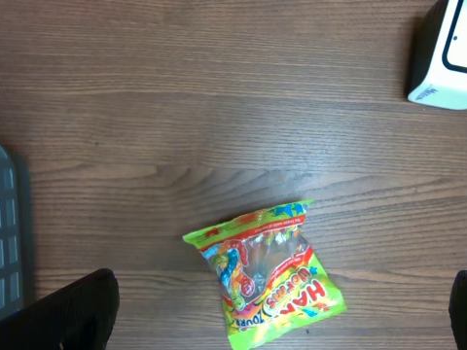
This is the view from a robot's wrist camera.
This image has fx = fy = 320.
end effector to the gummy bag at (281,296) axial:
188 millimetres
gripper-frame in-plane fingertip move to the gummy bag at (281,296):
2 millimetres to the right, then 205 millimetres down
